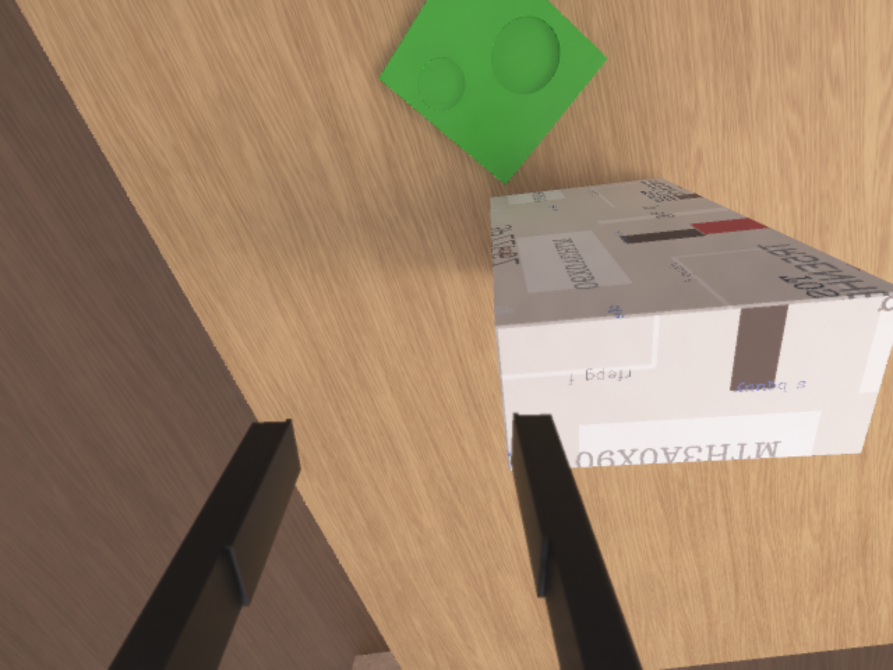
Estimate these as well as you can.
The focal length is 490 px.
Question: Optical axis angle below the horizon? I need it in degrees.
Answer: 64 deg

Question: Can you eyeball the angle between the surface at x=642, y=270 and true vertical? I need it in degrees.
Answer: 0 deg

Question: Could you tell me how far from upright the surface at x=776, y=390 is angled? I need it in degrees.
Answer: 90 deg

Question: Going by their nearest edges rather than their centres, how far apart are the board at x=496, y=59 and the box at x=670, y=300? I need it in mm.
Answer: 9 millimeters

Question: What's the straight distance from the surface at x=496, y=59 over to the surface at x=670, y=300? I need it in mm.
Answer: 238 millimeters

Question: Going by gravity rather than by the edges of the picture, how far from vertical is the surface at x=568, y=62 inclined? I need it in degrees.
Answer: 90 deg

